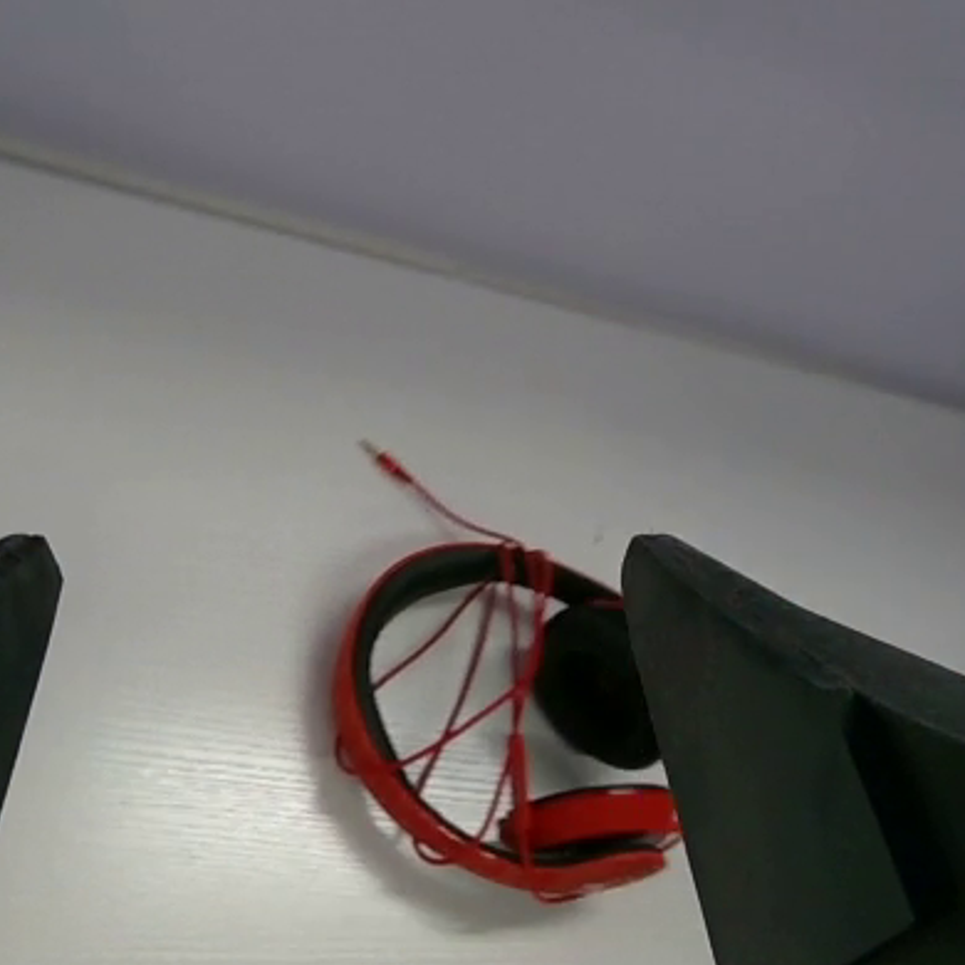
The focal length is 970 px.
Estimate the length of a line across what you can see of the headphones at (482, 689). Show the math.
True size ≈ 17.6 cm
Endpoints: (445, 544), (535, 894)
Size in the image = sqrt((535 - 445)^2 + (894 - 544)^2) = 361 px
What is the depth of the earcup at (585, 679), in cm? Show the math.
True size ≈ 8.2 cm
Endpoints: (566, 610), (608, 763)
Size in the image = sqrt((608 - 566)^2 + (763 - 610)^2) = 159 px
Distance from the camera = focal length * true size / size in the image = 970 * 8.2 / 159 = 50.0 cm
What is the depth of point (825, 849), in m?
0.086
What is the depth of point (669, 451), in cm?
67.2
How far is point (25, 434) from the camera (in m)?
0.501
